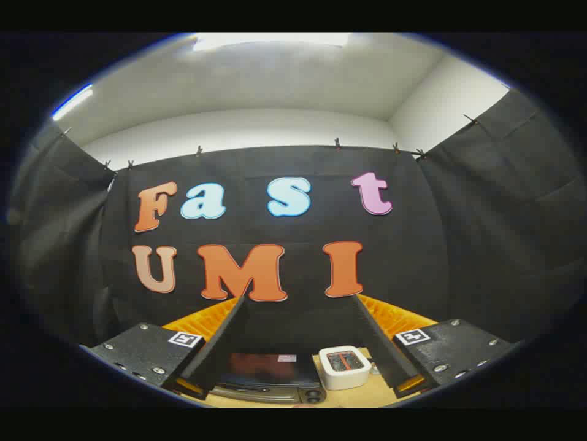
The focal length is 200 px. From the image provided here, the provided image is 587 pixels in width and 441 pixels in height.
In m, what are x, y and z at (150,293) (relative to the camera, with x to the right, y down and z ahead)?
(-0.768, 0.431, 0.803)

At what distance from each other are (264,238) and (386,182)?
795mm

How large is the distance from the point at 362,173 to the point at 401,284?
74.2 cm

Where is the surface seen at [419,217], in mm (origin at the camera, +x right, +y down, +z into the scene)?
(738, -30, 1014)

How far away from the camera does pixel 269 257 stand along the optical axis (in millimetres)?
899

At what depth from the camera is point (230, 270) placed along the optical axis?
0.86 metres

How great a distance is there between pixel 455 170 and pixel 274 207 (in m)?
1.10

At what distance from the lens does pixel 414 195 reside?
105.4 cm

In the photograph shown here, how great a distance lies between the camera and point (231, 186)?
1.02m

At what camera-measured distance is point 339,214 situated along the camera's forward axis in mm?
1002

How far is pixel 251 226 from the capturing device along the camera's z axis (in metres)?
0.95

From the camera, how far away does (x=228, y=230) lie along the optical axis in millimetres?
941

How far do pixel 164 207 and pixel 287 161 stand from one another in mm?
763

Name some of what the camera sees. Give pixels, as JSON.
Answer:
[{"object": "wooden table", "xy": [349, 398]}]

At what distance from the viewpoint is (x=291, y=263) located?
900 millimetres
